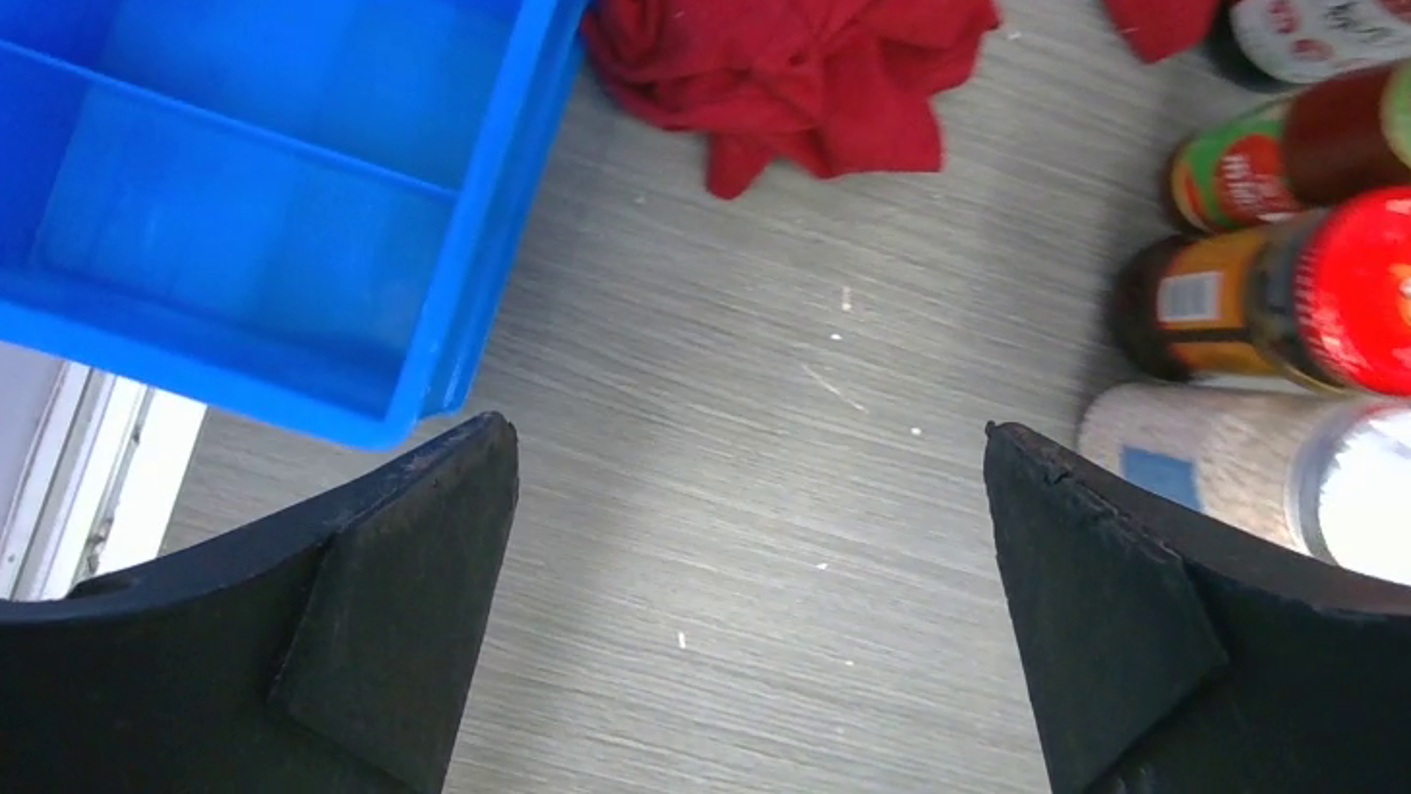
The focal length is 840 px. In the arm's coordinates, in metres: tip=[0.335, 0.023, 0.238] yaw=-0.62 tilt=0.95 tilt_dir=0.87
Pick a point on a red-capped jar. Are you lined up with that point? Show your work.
Red-capped jar: at (1400, 293)
Spot straight below the gripper: (702, 409)
Offset right in the image ≈ 0.208 m
Offset up in the image ≈ 0.036 m
Image right, in the arm's axes = (cos(yaw), sin(yaw)) = (cos(-0.62), sin(-0.62)) = (0.814, -0.581)
Image up, in the arm's axes = (-sin(yaw), cos(yaw)) = (0.581, 0.814)
Move = offset right · image right + offset up · image up = 0.208 · (0.814, -0.581) + 0.036 · (0.581, 0.814) = (0.190, -0.092) m
New position = tip + move = (0.335, 0.023) + (0.190, -0.092) = (0.525, -0.069) m
Distance to move = √(0.190² + (-0.092)²) = 0.211 m
Lined up (within 0.02 m)? 0.211 ≥ 0.02, so no
